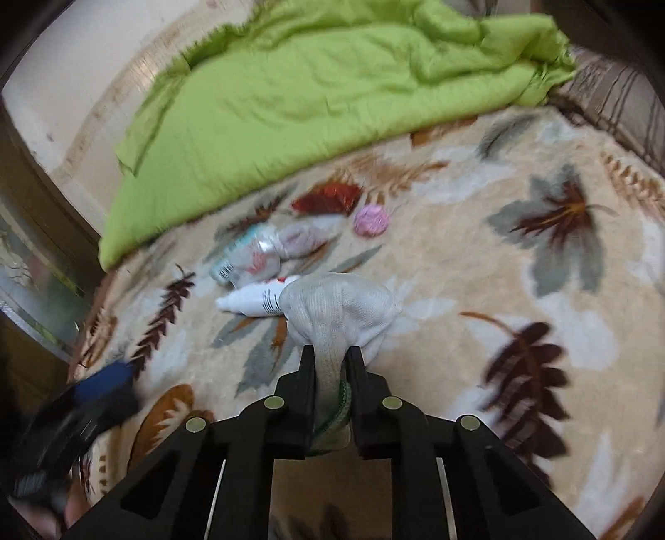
Question: What distance separates the surface at (378, 114) from the camera? I need it in cm.
Answer: 31.3 cm.

Question: Quick check: how far is the surface at (417, 109) from the surface at (278, 221)? I need it in cm.
Answer: 26.8 cm.

Question: Would you say the surface at (519, 366) sits under 25 cm away from the camera? Answer yes or no.
Answer: Yes.

Question: Range to the surface at (417, 109)? I need it in cm.
Answer: 29.6 cm.

